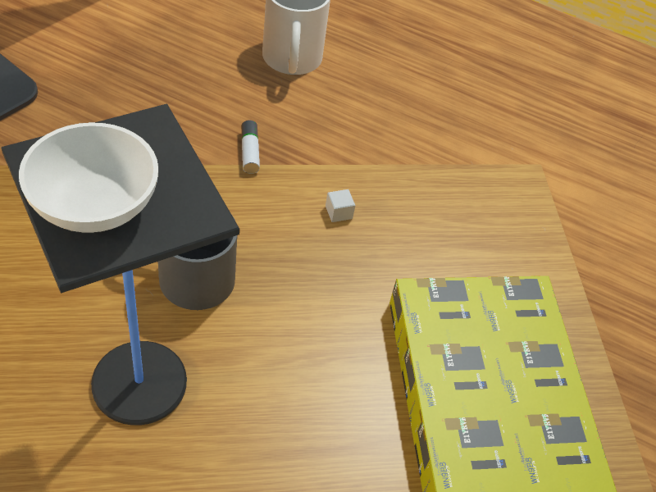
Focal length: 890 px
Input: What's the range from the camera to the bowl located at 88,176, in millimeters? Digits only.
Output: 586
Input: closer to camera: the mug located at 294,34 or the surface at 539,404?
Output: surface at 539,404
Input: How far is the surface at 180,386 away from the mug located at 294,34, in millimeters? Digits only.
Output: 429
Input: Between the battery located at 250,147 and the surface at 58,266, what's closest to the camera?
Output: surface at 58,266
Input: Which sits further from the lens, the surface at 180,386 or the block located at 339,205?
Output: block located at 339,205
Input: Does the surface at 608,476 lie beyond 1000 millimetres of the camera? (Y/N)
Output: N
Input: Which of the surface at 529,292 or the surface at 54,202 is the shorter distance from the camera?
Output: surface at 54,202
